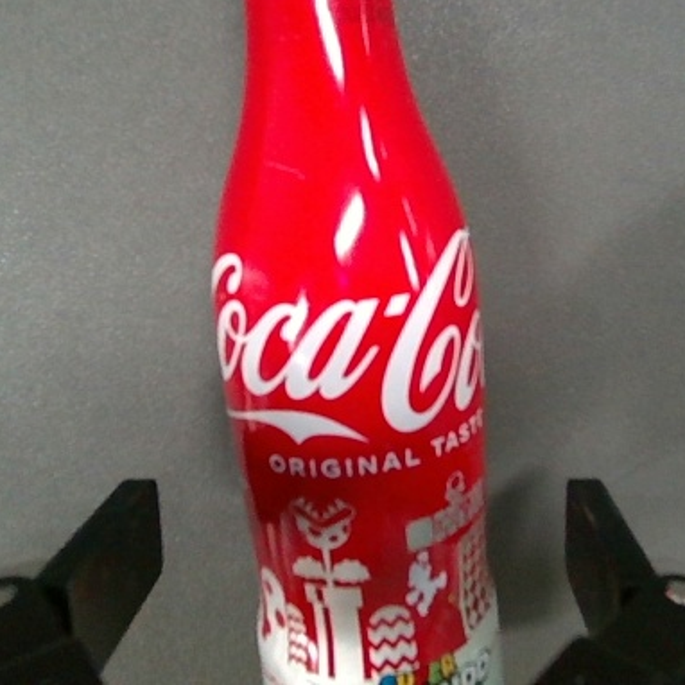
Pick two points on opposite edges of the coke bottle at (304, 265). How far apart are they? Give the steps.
Physical size ~ 4.7 cm
Opposite edges: (211, 274), (472, 251)
Size in pixels = sqrt((472 - 211)**2 + (274 - 251)**2) = 262 px
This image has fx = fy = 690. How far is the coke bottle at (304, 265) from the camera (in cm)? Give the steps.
Distance = focal length * physical size / size in pixels = 690 * 4.7 / 262 = 12.4 cm
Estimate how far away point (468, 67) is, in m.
0.16
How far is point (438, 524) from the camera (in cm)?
12.4
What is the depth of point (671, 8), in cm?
15.8
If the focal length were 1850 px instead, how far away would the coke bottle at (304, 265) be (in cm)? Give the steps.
Distance = focal length * physical size / size in pixels = 1850 * 4.7 / 262 = 33.2 cm
